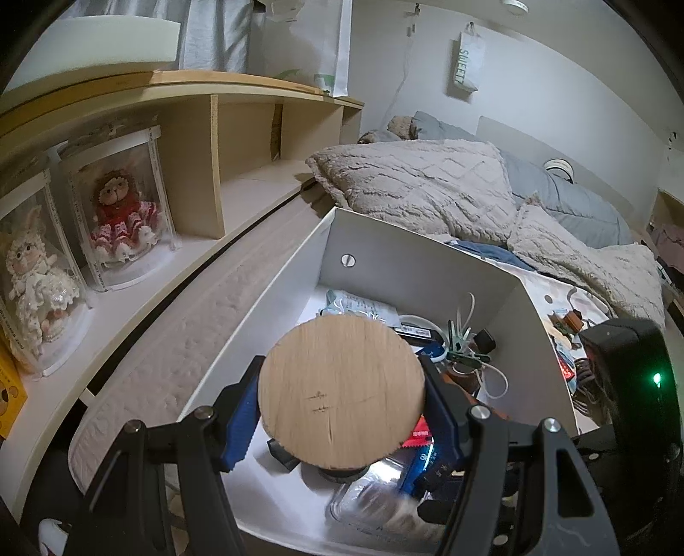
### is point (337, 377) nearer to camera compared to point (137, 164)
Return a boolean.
true

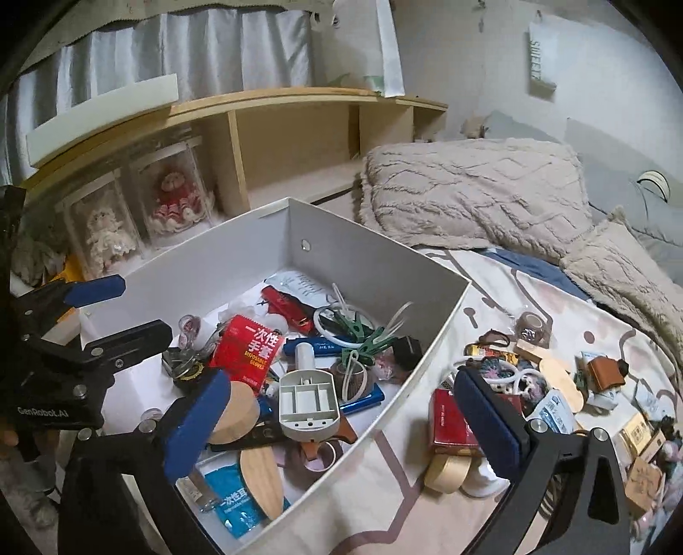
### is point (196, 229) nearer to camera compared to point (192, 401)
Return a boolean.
false

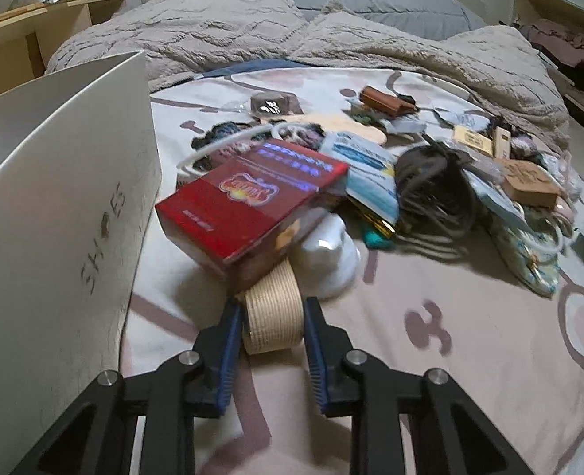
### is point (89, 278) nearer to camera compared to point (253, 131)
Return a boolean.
true

